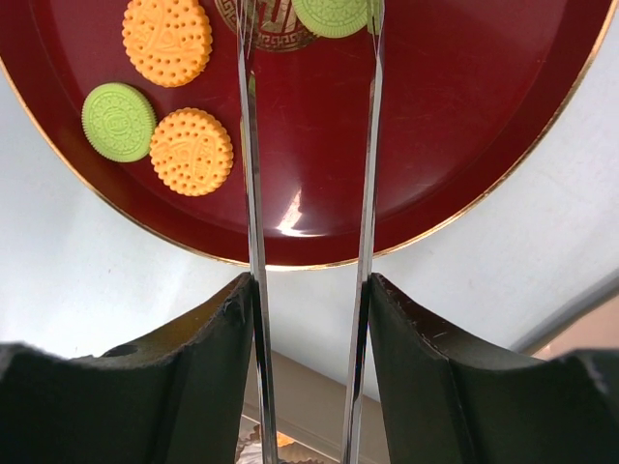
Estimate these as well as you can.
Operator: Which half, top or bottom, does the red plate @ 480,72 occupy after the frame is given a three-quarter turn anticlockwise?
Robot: Bottom
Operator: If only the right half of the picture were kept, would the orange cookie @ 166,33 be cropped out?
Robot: Yes
